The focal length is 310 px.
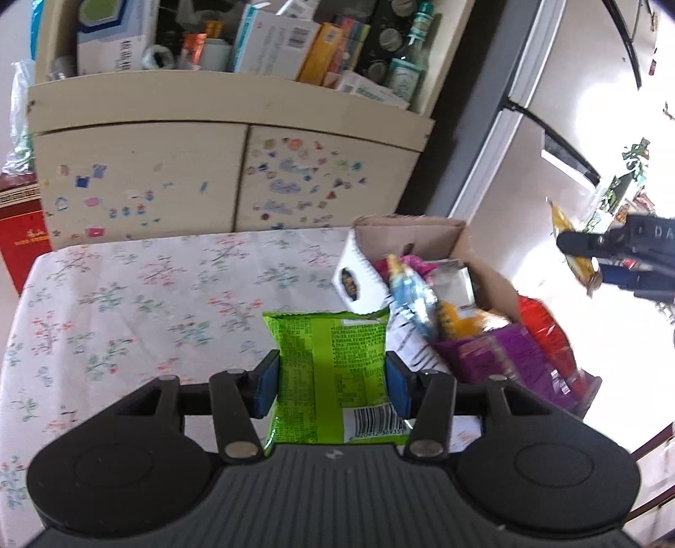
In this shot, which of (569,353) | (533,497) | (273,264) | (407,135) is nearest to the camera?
(533,497)

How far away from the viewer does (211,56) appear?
261 mm

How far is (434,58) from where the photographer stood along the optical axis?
1.200 feet

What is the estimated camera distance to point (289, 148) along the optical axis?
0.358 metres

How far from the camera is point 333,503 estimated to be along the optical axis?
0.045 metres

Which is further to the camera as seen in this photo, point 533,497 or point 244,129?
point 244,129

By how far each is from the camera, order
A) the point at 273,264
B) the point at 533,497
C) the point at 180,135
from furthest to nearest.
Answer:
the point at 273,264 → the point at 180,135 → the point at 533,497

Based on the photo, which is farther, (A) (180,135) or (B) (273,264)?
(B) (273,264)

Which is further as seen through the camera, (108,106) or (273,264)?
(273,264)

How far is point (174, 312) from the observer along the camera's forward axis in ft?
0.893

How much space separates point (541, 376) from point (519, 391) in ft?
0.553

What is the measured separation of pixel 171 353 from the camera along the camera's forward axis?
0.781 feet

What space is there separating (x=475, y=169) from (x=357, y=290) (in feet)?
0.985

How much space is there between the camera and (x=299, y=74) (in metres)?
0.322

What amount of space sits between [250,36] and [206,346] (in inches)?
12.30

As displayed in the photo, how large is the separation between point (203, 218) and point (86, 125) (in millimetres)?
194

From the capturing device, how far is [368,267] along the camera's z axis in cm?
29.9

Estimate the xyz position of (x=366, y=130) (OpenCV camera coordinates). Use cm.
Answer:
(4.3, -20.2, 38.3)

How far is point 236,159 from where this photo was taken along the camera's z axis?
1.110 feet

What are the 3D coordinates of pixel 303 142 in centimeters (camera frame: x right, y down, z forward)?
(-3.7, -17.3, 36.0)

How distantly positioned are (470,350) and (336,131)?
302 mm

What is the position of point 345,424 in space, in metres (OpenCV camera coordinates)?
(0.005, 0.058, 0.120)

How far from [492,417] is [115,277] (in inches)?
13.85
